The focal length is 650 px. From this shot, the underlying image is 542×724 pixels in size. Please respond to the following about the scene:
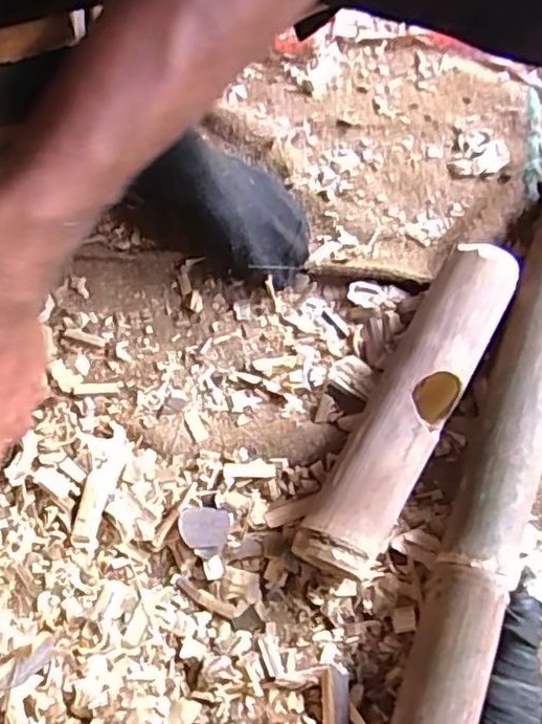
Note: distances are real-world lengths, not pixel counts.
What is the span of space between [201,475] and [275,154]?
0.290 metres

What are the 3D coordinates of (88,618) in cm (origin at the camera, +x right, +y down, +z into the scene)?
(-12.8, 18.0, 42.7)

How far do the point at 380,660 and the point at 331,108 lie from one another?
465 millimetres

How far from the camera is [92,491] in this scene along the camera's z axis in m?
0.457

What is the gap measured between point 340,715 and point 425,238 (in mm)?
382

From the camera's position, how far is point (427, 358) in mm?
471

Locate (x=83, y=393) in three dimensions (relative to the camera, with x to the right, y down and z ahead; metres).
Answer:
(-0.146, 0.027, 0.495)

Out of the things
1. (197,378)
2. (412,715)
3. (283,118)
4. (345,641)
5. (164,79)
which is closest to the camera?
(164,79)

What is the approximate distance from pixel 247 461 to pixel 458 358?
16.6 cm

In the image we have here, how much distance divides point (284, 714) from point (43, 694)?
161 mm

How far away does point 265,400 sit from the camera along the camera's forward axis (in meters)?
0.505

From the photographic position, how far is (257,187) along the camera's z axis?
1.813 feet

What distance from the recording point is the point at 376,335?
0.535m

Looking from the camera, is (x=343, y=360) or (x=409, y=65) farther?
(x=409, y=65)

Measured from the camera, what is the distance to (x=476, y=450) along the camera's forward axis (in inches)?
18.59

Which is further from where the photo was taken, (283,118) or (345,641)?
(283,118)

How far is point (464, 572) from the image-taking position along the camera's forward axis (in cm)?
41.7

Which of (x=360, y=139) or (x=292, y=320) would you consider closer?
(x=292, y=320)

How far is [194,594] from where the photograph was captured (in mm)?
445

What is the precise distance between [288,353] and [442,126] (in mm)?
261

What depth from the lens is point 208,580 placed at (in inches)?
17.68

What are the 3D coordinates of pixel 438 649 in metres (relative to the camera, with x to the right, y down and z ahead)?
(0.105, 0.183, 0.401)

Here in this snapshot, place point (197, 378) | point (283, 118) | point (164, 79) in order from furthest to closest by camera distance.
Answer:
1. point (283, 118)
2. point (197, 378)
3. point (164, 79)
